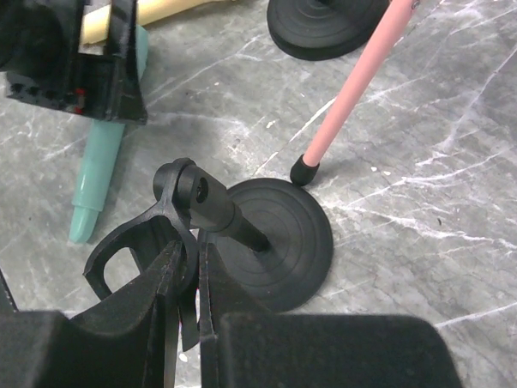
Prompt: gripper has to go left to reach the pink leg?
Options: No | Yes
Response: No

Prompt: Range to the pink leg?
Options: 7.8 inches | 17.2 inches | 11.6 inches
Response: 7.8 inches

